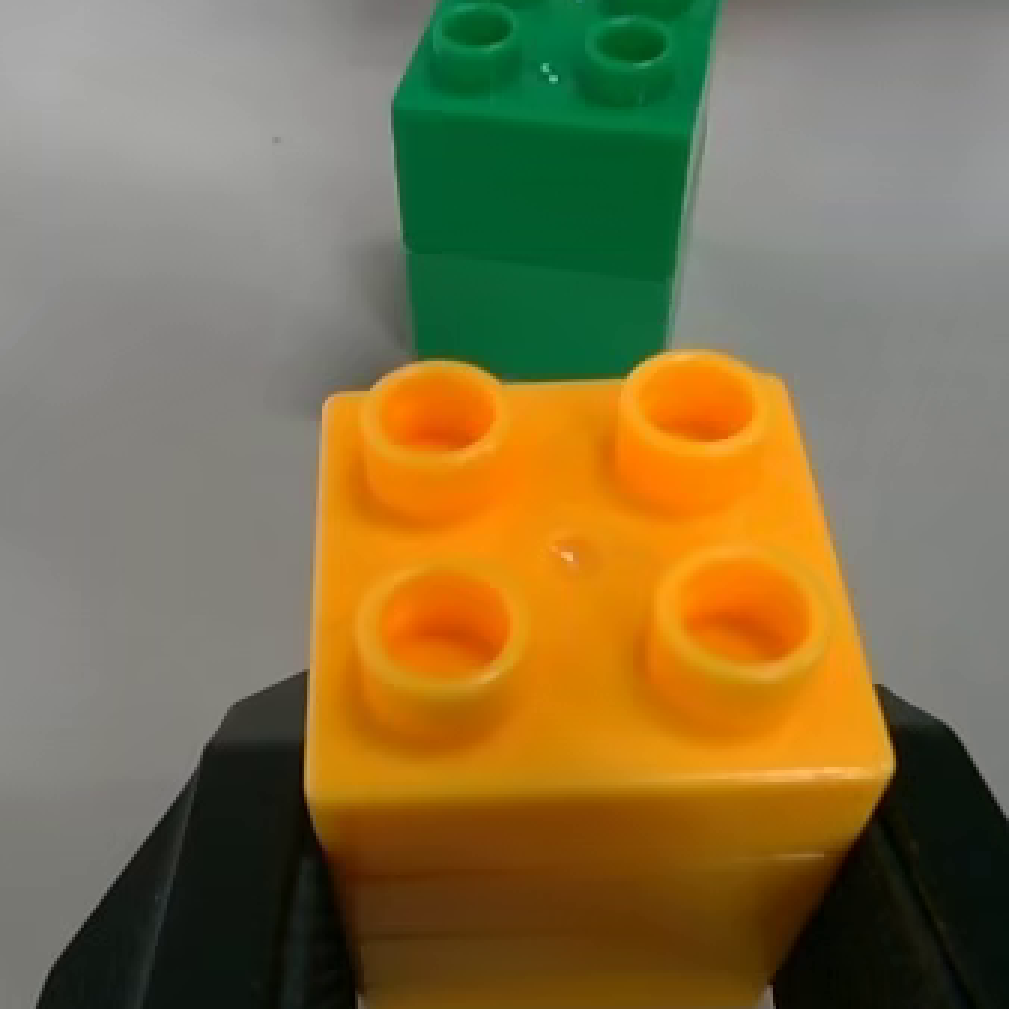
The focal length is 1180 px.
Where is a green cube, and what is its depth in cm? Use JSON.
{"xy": [556, 144], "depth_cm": 11.9}
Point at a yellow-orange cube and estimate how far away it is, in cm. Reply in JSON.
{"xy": [580, 667], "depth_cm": 7.0}
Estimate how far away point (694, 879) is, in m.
0.073
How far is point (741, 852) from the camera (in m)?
0.071
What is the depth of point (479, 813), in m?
0.067
